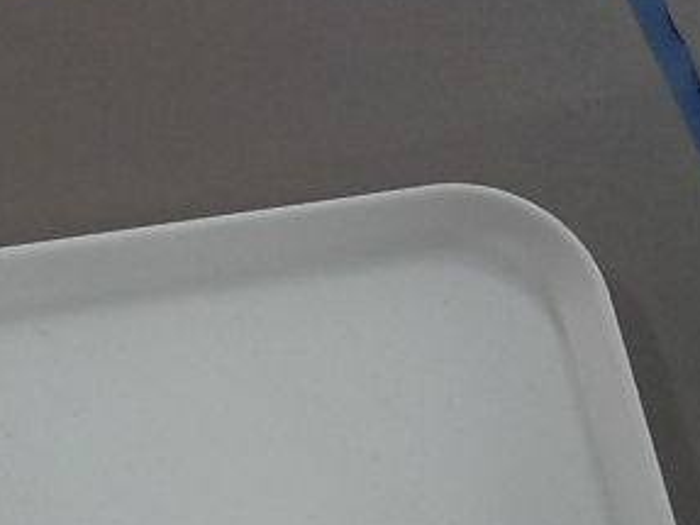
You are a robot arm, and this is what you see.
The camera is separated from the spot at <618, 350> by 257 millimeters.
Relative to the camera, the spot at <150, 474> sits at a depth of 249 millimeters.
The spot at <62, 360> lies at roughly 260 millimeters from the camera.
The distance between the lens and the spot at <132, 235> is 268 millimeters.
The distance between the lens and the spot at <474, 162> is 286 millimeters.
